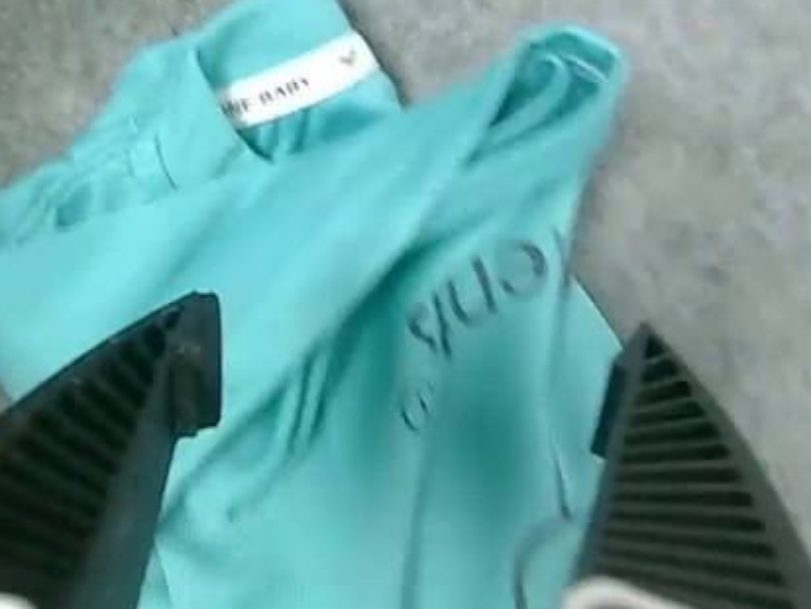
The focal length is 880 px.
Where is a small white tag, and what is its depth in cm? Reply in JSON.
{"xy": [299, 83], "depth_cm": 20.8}
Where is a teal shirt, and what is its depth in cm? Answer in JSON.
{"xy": [277, 128], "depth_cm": 20.8}
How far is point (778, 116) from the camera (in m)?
0.238
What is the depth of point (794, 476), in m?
0.235
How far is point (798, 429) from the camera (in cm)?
23.5
